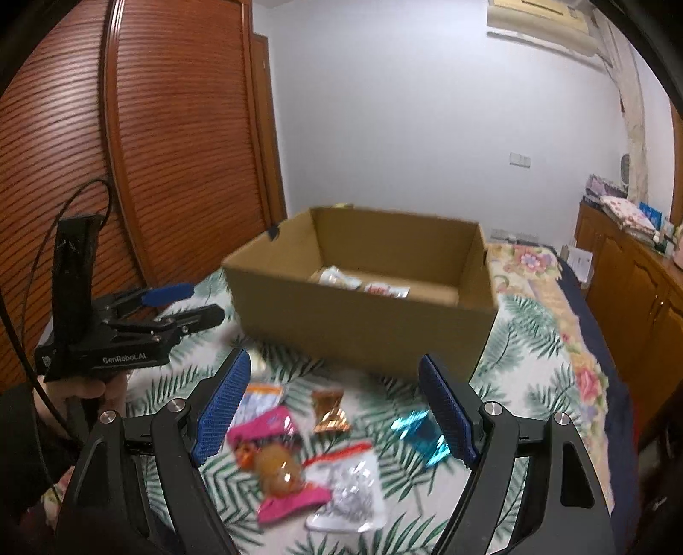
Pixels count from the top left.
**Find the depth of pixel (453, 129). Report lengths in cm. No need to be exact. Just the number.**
152

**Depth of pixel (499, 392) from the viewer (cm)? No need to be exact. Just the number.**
25

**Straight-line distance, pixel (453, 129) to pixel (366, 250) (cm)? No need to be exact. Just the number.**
168

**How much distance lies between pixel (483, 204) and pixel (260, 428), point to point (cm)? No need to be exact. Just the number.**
207

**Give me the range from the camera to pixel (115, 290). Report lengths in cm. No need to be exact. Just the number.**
63

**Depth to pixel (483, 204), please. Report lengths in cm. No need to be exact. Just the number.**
172

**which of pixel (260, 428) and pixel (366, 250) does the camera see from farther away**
pixel (366, 250)

